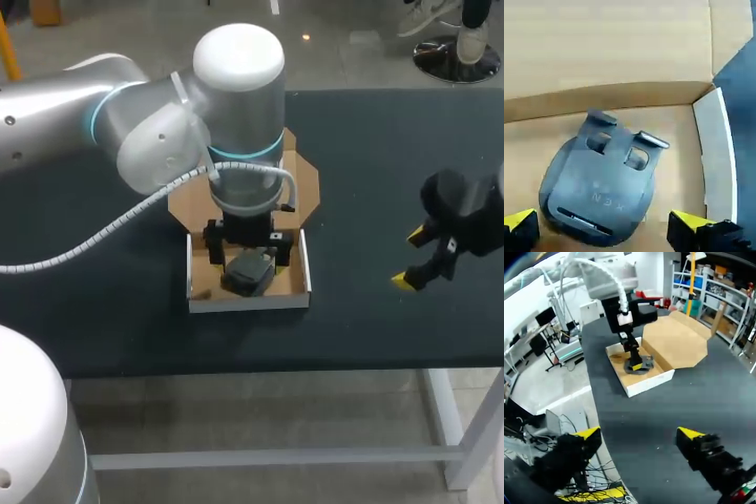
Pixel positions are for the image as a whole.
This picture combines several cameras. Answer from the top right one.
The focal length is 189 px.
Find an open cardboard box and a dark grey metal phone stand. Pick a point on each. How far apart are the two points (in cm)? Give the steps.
Open cardboard box: pixel (712, 160), depth ~ 12.6 cm
Dark grey metal phone stand: pixel (598, 195), depth ~ 12.0 cm
Gap in the image plane ~ 8.9 cm
Depth gap = 12.6 - 12.0 = 0.6 cm
Straight-line distance = sqrt(gap in the image plane**2 + depth gap**2) = sqrt(8.9**2 + 0.6**2) = 8.9 cm
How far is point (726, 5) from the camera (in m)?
0.083
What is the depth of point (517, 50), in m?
0.095
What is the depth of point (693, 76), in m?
0.111
